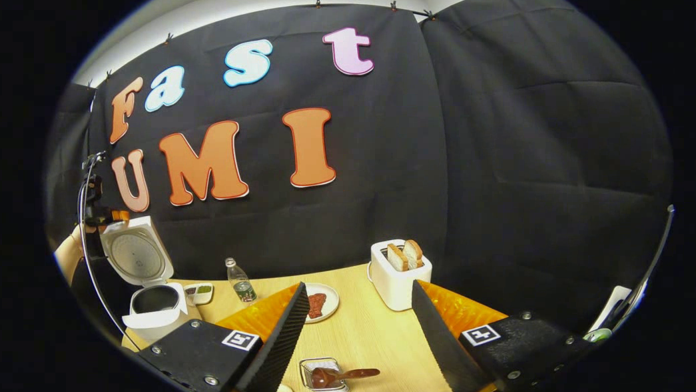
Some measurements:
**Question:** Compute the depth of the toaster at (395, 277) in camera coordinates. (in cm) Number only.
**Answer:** 46

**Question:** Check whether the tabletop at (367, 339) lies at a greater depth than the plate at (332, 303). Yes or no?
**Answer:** no

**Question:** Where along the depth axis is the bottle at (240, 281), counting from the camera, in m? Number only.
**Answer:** 0.53

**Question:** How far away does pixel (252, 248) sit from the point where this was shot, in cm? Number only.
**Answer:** 76

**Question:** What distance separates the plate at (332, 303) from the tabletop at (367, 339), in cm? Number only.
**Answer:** 19

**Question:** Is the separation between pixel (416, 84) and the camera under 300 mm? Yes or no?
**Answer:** no

